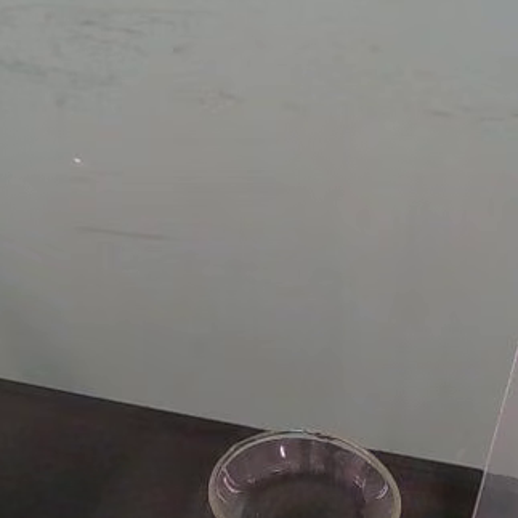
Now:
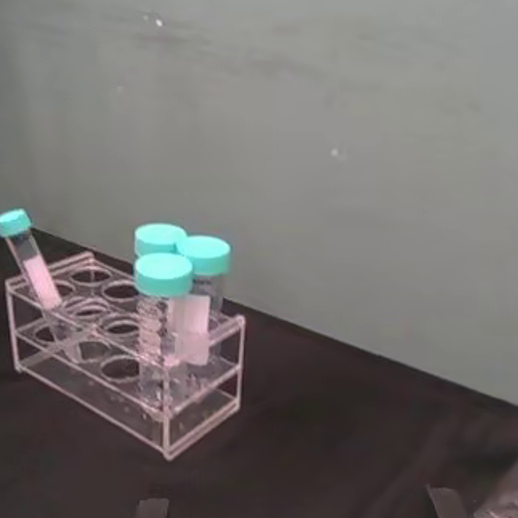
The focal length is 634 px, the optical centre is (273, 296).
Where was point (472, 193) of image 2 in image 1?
[236, 189]
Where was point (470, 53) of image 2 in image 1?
[206, 34]
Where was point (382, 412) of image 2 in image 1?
[126, 485]
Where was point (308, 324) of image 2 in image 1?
[88, 360]
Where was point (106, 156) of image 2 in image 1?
out of view
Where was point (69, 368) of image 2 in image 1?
out of view
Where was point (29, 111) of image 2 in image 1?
out of view
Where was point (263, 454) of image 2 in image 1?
out of view
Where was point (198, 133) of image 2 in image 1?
out of view
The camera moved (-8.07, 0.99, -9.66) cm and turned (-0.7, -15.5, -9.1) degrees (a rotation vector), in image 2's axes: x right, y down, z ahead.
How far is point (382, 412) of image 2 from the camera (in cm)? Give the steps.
In image 1: (126, 485)
Lens distortion: small
With the camera's turn undone = (126, 485) rotated by (0.7, 15.5, 9.1) degrees = (273, 460)
Parallax in x = 273 - 382 = -109 px
Pixels from centre = 273 - 273 = 0 px
Depth = (focal length * move right - pixels from centre * move ahead) / parallax = (634 * (-8.07) - 0 * (-9.66)) / (-109) = (-5116.38 - 0) / (-109) = -5116.38 / (-109) = 46.9 cm
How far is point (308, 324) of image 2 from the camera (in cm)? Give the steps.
In image 1: (88, 360)
Lens distortion: small
With the camera's turn undone = (88, 360) rotated by (0.7, 15.5, 9.1) degrees = (257, 334)
Parallax in x = 257 - 308 = -51 px
Pixels from centre = 257 - 273 = -16 px
Depth = (focal length * move right - pixels from centre * move ahead) / parallax = (634 * (-8.07) - (-16) * (-9.66)) / (-51) = (-5116.38 - 154.56) / (-51) = -5270.94 / (-51) = 103.4 cm
